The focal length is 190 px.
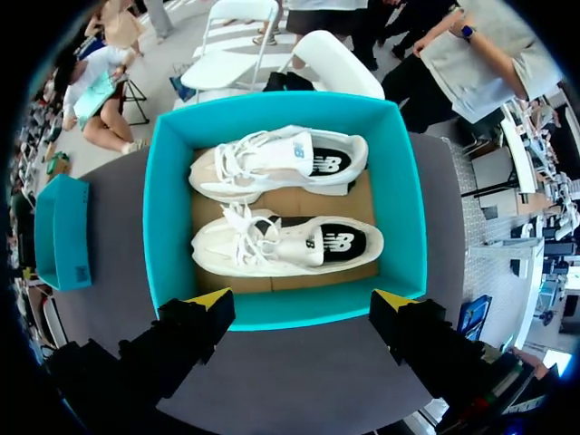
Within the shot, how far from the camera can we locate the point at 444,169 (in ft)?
1.328

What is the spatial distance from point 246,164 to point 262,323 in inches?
7.93

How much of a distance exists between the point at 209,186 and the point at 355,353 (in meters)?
0.440

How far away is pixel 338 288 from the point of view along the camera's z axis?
30.6 centimetres

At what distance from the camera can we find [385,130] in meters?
0.276

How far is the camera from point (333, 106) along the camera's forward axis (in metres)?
0.246

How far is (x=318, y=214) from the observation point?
0.346m

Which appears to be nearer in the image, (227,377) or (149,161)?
(149,161)

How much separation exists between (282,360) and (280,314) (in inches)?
7.82

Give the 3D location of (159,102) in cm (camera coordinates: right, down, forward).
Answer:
(-126.7, -106.1, 106.8)

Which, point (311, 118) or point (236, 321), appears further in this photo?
point (311, 118)

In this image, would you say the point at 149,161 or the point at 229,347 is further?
the point at 229,347

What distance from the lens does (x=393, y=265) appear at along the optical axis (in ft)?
0.975

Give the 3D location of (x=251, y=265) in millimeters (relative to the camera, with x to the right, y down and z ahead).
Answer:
(-67, 56, 242)

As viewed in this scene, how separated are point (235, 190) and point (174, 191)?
0.346 ft

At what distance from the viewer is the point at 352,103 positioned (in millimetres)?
239

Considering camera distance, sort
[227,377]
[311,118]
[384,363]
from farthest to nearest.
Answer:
[384,363]
[227,377]
[311,118]

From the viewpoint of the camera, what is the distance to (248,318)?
0.209 m

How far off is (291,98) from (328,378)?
21.44 inches

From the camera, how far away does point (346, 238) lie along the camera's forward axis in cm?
29.9

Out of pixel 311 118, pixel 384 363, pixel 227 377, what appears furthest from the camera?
pixel 384 363

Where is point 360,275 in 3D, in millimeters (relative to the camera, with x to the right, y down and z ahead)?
(111, 102, 345)

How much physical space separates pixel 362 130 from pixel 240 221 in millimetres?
275
